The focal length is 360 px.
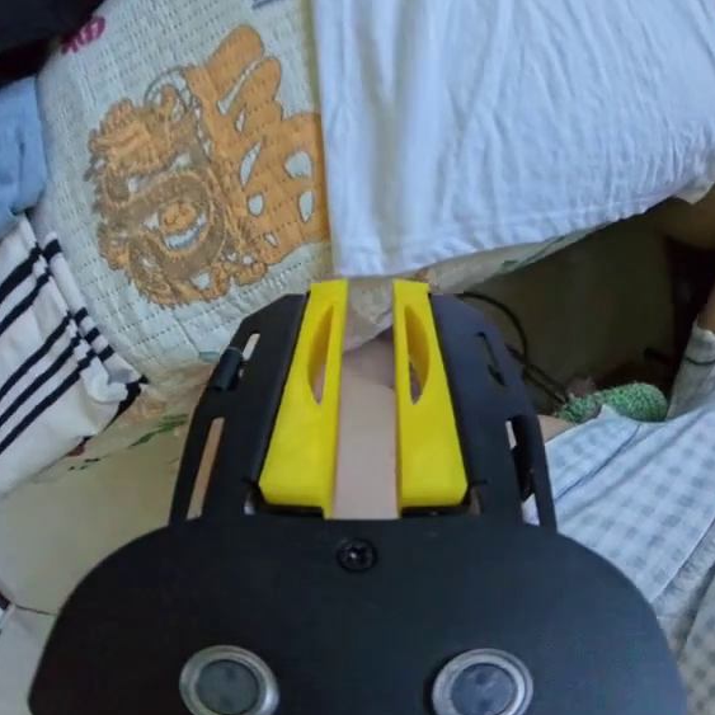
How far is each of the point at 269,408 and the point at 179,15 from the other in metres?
0.274

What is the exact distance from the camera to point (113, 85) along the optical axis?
166 millimetres

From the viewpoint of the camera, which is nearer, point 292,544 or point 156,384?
point 292,544

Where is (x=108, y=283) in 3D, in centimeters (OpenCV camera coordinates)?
(-17.7, -4.3, 21.3)

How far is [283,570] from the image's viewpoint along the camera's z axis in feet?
0.170

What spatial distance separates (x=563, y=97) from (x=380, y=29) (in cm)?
14.5

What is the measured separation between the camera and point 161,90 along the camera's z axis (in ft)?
0.570

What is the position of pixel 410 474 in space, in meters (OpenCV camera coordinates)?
(0.010, 0.024, 0.070)

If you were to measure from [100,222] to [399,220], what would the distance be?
0.210m

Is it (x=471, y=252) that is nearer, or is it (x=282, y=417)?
(x=282, y=417)

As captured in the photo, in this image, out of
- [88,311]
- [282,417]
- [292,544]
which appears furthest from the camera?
[88,311]

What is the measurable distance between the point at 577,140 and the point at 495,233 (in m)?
0.102

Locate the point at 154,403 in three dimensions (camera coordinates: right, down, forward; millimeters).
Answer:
(-161, 43, 262)

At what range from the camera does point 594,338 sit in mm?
881

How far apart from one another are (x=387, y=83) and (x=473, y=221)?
4.40 inches

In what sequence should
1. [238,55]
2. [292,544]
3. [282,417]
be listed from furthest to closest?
[238,55]
[282,417]
[292,544]

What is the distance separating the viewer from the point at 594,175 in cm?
21.9

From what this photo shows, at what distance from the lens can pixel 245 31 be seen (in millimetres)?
162

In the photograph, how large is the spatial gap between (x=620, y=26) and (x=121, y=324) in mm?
463

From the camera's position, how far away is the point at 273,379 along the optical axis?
87 millimetres

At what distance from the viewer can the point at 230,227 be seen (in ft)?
0.696

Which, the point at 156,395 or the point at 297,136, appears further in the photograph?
the point at 156,395

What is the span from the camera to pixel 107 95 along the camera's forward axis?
168 millimetres
